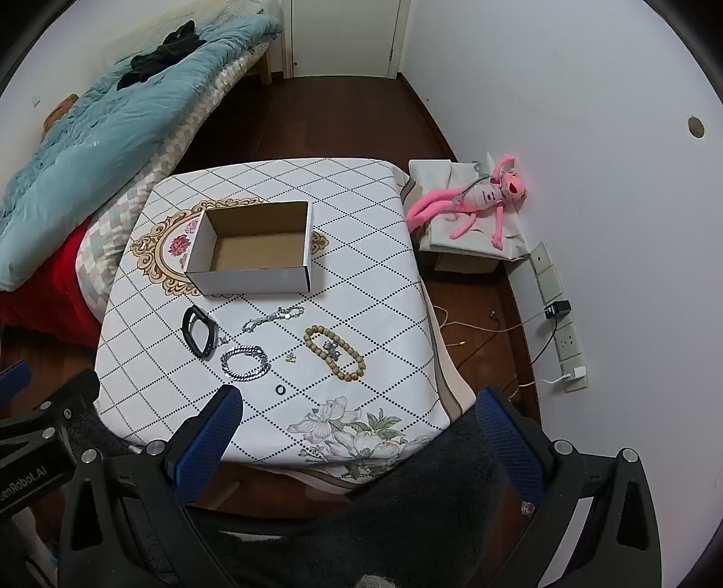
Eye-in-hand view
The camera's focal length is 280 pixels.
quick q: the point at 515,422 farther from cam than the empty cardboard box located at 253,253? Yes or no? If it isn't there, say "none".
No.
How far is the pink plush toy located at 479,199 from where the picture was taken in millimeters? Just the number. If it isn't there, say "none".
806
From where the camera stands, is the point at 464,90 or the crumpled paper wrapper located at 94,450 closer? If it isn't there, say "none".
none
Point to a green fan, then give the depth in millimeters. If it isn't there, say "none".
none
Is the point at 178,211 in excess of 300 mm from the lens? Yes or no?
Yes.
Can the camera see the diamond-pattern cloth right now? Yes or no?
Yes.
The point at 224,527 — depth in millimeters? Just the number.
276
